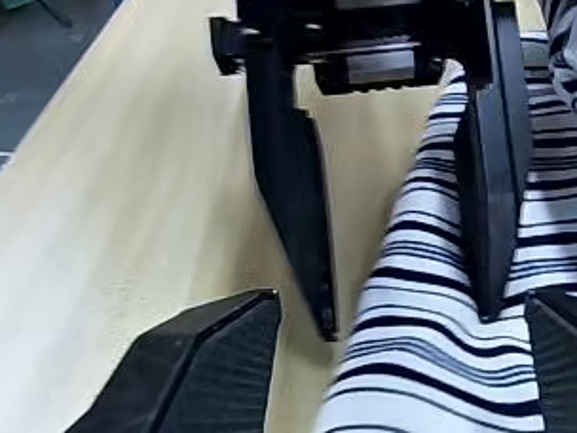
Estimate depth: the surface at (321, 289).

Roughly 14.3 centimeters from the viewpoint.

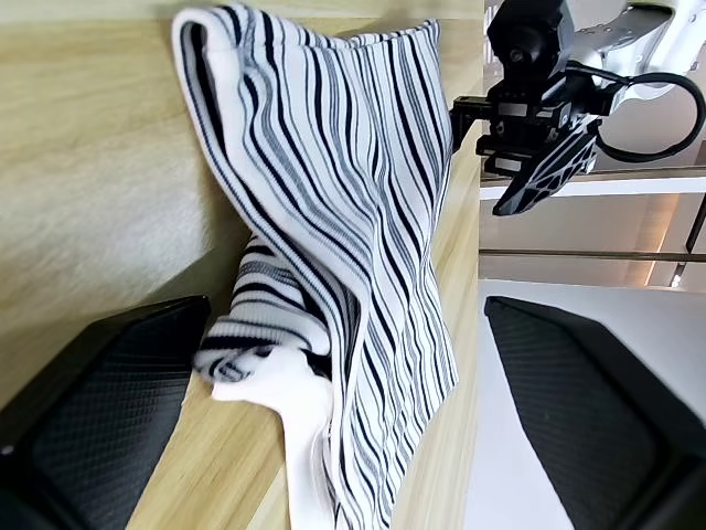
Estimate depth: the surface at (139, 512).

Roughly 8.7 centimeters from the viewpoint.

